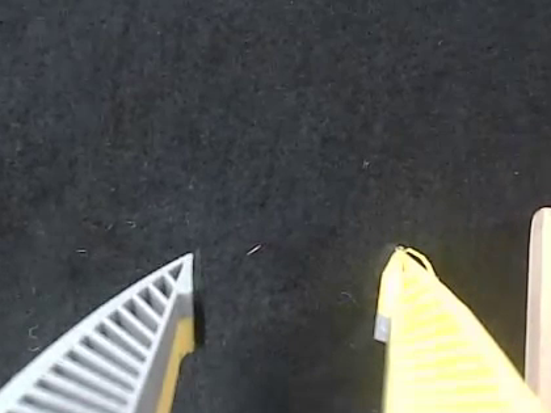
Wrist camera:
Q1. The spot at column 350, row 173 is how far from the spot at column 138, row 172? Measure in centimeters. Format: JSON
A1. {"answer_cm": 5.8}

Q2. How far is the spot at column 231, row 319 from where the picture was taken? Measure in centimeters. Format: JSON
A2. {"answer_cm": 15.2}

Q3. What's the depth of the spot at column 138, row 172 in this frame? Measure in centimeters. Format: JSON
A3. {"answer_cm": 16.1}

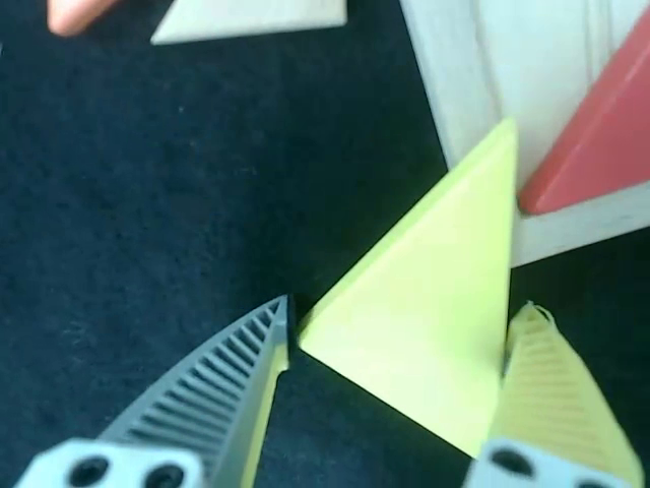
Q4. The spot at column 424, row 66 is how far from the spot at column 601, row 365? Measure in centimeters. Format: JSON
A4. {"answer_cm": 9.1}

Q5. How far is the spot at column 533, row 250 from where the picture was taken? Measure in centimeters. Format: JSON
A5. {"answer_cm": 9.7}

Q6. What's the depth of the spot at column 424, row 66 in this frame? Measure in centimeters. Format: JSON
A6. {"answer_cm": 8.7}

